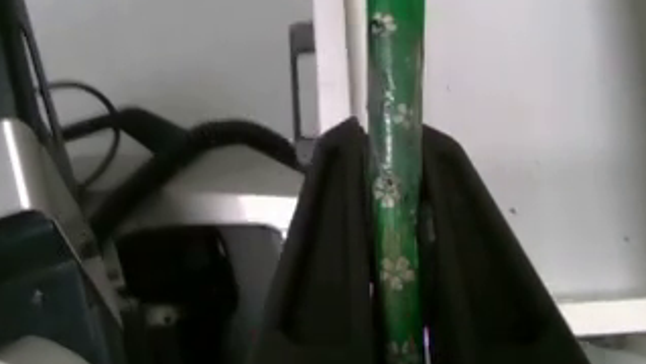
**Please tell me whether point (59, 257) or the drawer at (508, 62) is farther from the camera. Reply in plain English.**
The drawer at (508, 62) is further away.

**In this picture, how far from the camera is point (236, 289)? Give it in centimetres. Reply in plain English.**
Depth: 66.5 cm.

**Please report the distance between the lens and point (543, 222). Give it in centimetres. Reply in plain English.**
Looks like 49.6 cm.

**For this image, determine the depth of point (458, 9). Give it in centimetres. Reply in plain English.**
Close to 52.6 cm.

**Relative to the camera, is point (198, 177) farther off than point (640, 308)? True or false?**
true

